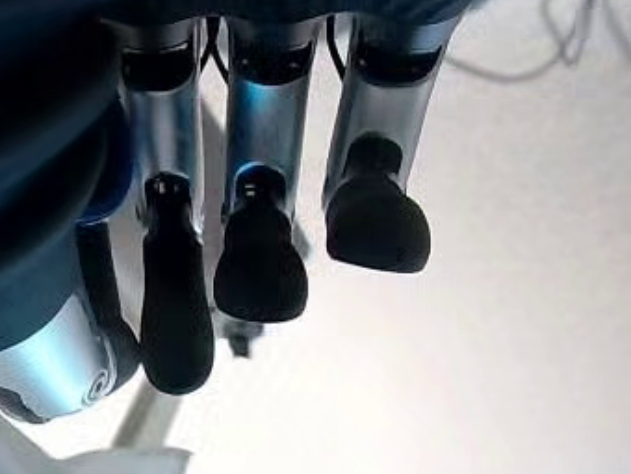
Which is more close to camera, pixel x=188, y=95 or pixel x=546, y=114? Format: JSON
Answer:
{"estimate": "pixel x=188, y=95"}
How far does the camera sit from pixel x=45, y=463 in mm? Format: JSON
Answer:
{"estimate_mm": 225}
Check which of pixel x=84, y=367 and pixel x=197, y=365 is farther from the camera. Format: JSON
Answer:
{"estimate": "pixel x=197, y=365"}
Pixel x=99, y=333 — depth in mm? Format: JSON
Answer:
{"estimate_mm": 102}
